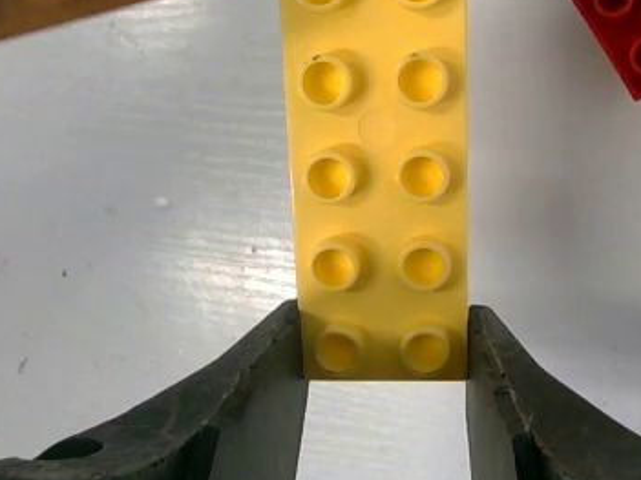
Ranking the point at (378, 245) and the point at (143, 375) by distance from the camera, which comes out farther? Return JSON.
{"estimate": "point at (143, 375)"}
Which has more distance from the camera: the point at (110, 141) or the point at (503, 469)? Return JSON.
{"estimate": "point at (110, 141)"}
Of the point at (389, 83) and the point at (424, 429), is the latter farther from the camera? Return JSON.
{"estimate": true}
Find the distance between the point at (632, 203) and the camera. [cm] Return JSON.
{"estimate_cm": 18.6}
